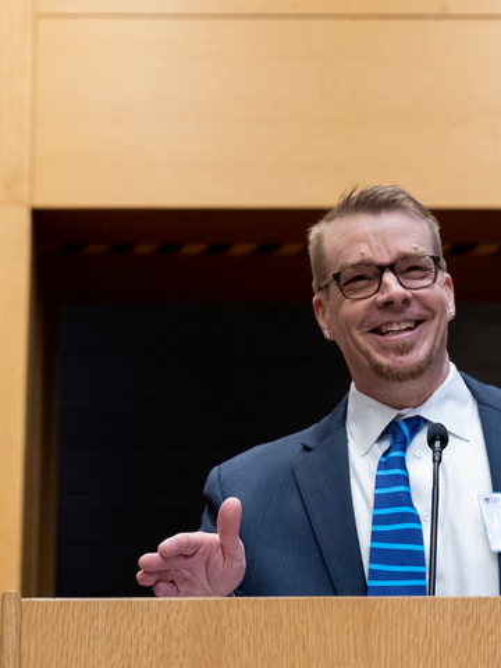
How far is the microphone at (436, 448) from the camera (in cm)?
215.9
